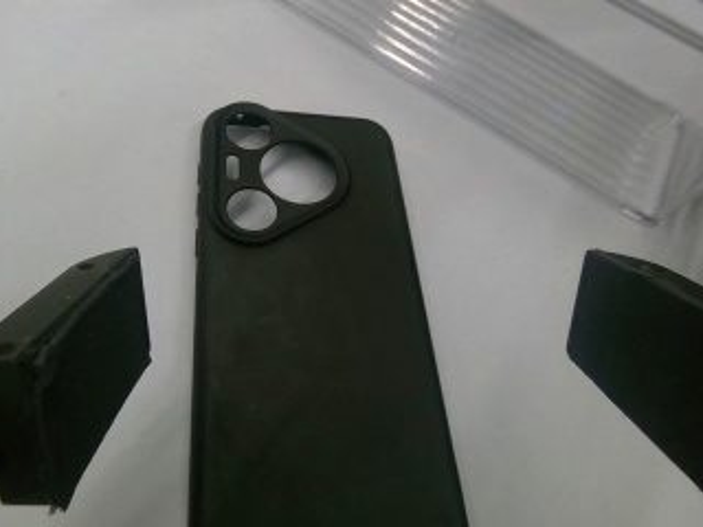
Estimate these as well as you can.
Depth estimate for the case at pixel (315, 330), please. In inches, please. Looks like 6.0 inches.
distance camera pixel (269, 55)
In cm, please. 21.7 centimetres from the camera.
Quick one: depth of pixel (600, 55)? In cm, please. About 28.3 centimetres.
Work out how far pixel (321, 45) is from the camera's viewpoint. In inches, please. It's 9.1 inches away.
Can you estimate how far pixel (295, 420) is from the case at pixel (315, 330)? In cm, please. Around 2.8 centimetres.
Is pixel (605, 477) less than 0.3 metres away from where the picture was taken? yes
